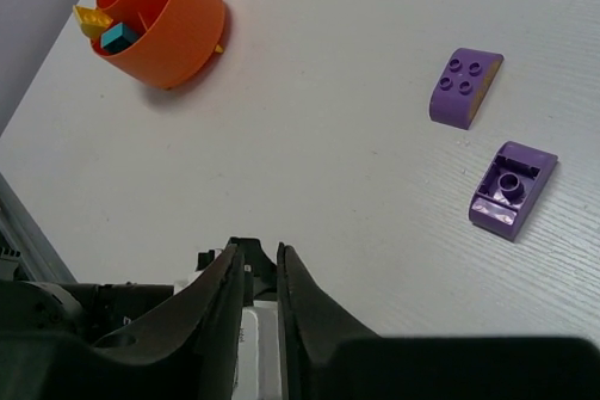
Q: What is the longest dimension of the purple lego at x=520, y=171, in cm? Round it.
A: 6 cm
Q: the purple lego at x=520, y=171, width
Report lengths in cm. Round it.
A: 4 cm
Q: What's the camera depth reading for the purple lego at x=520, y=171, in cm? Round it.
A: 31 cm
